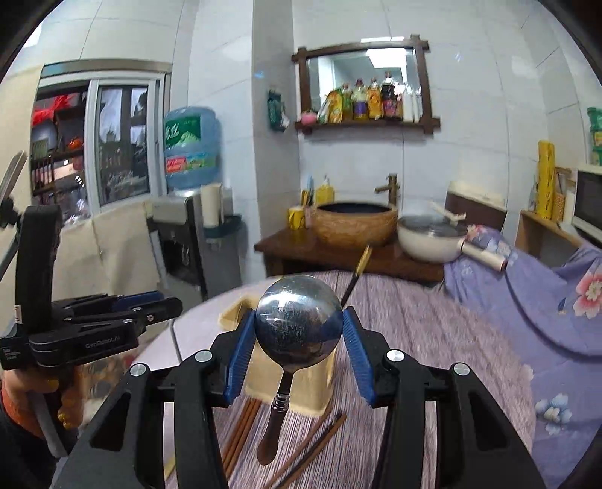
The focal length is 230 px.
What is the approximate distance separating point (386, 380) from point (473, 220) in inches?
37.75

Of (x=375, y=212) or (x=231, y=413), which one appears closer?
(x=231, y=413)

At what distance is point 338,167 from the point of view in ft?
3.886

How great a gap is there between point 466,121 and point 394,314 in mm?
1022

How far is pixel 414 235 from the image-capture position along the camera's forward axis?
0.717 metres

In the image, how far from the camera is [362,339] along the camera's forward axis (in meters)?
0.091

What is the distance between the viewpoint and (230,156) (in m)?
0.996

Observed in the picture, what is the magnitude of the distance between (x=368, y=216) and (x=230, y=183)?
0.665 metres

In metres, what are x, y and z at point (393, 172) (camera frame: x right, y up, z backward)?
(0.468, 0.407, -1.058)

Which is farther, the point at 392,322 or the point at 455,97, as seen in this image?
the point at 455,97

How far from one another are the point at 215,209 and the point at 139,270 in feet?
1.797

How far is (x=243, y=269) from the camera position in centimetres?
120.4

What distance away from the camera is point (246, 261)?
3.852 ft

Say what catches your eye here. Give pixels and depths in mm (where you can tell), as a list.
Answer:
- holder (312, 380): 240 mm
- brown handle (269, 441)

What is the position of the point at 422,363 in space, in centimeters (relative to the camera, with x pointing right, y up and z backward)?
(21.9, -19.9, -34.0)

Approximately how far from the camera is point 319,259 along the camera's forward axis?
87.7 cm

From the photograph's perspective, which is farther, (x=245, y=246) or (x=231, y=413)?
(x=245, y=246)

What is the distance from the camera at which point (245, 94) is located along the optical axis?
2.780ft
